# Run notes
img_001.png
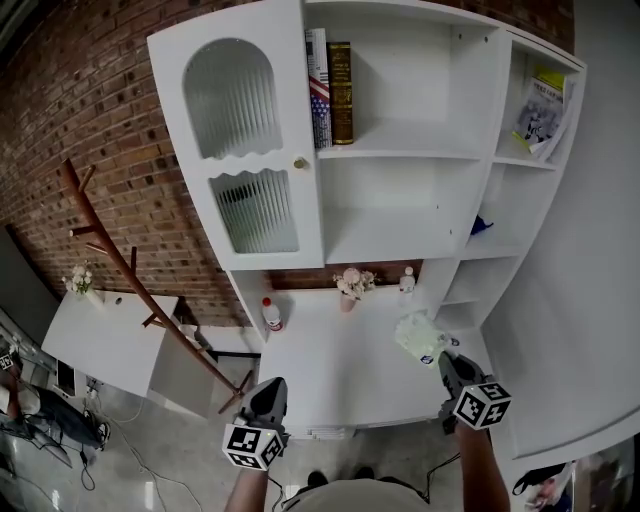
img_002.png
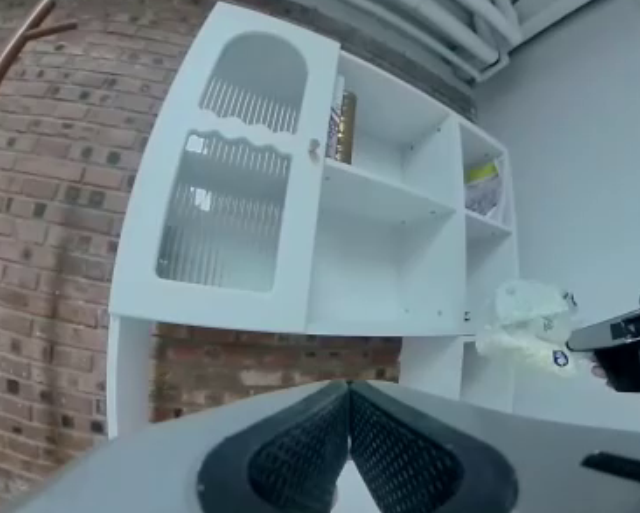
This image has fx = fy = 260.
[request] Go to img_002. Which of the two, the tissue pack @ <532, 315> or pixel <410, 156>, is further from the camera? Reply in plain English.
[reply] Comparing the tissue pack @ <532, 315> with pixel <410, 156>, the object at greater depth is pixel <410, 156>.
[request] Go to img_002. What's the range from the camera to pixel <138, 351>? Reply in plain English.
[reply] The estimated depth of pixel <138, 351> from the camera is 0.440 m.
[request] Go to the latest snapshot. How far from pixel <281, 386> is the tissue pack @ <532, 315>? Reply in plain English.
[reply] The segment joining the tissue pack @ <532, 315> and pixel <281, 386> has a length of 0.650 m.
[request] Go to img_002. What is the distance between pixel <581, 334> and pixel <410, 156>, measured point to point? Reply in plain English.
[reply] Measured point to point, pixel <581, 334> and pixel <410, 156> are 0.771 m apart.
